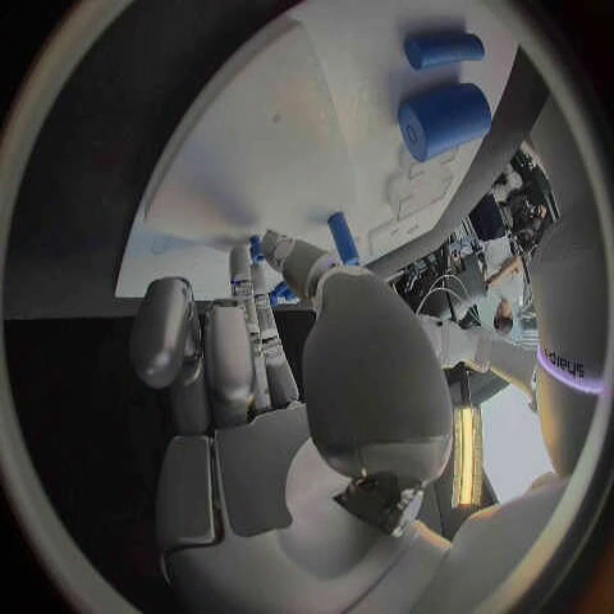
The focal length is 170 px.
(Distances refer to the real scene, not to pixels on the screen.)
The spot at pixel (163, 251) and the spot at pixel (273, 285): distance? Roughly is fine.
Around 17 cm.
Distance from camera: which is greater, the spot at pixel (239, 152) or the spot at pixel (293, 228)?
The spot at pixel (293, 228).
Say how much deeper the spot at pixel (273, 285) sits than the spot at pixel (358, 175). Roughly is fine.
Around 15 cm.
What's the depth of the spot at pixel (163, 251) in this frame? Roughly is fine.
Around 11 cm.
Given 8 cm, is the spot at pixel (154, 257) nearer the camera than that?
No.
